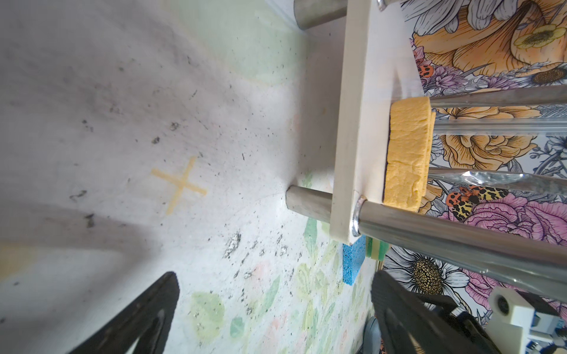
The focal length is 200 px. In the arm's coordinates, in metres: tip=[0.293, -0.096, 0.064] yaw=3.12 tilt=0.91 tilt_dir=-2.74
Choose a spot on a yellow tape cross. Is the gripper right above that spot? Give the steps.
Yellow tape cross: at (179, 183)
Going straight down, the gripper lands at: (208, 245)
Gap right in the picture ~ -0.017 m
Gap up in the picture ~ 0.041 m
Picture right, in the arm's axes = (cos(yaw), sin(yaw)) = (cos(3.12), sin(3.12)) = (-1.000, 0.022)
Picture up, in the arm's axes = (-sin(yaw), cos(yaw)) = (-0.022, -1.000)
Move = gap right * picture right + gap up * picture up = -0.017 * (-1.000, 0.022) + 0.041 * (-0.022, -1.000) = (0.016, -0.041) m
Goal = tip + move = (0.293, -0.096) + (0.016, -0.041) = (0.309, -0.137) m
Length of the move = sqrt(0.016**2 + (-0.041)**2) = 0.044 m
Lined up (within 0.02 m)? 0.044 >= 0.02, so no
